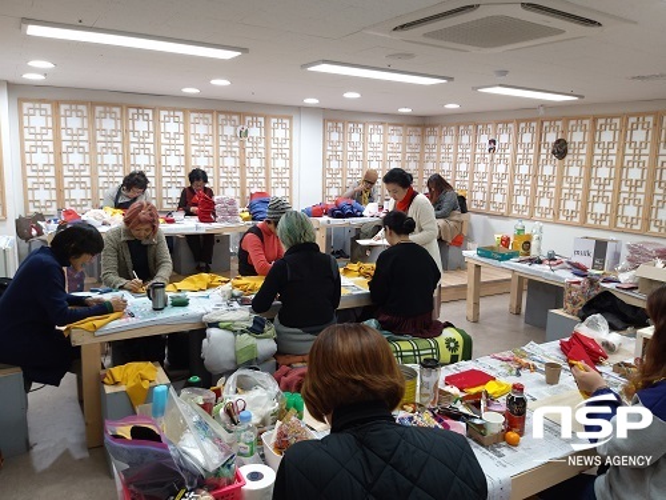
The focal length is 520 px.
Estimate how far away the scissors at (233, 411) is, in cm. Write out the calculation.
Edge pixels: (236, 399), (236, 425)
Real span across the view ≈ 10.0 cm
Span in pixels = 425 − 399 = 26 px
Distance from the camera = focal length × real span ÷ span in pixels = 520 × 10.0 ÷ 26 = 200.0 cm
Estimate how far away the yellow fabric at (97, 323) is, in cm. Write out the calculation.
Edge pixels: (62, 329), (122, 316)
Real span across the view ≈ 34.4 cm
Span in pixels = √((122 − 62)² + (329 − 316)²) = 61 px
Distance from the camera = focal length × real span ÷ span in pixels = 520 × 34.4 ÷ 61 = 293.2 cm
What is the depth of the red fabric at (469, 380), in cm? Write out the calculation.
Edge pixels: (446, 385), (489, 374)
Real span across the view ≈ 20.1 cm
Span in pixels = √((489 − 446)² + (385 − 374)²) = 44 px
Distance from the camera = focal length × real span ÷ span in pixels = 520 × 20.1 ÷ 44 = 237.5 cm
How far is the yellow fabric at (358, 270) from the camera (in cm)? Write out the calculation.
Edge pixels: (342, 269), (374, 270)
Real span across the view ≈ 26.1 cm
Span in pixels = √((374 − 342)² + (270 − 269)²) = 32 px
Distance from the camera = focal length × real span ÷ span in pixels = 520 × 26.1 ÷ 32 = 424.1 cm
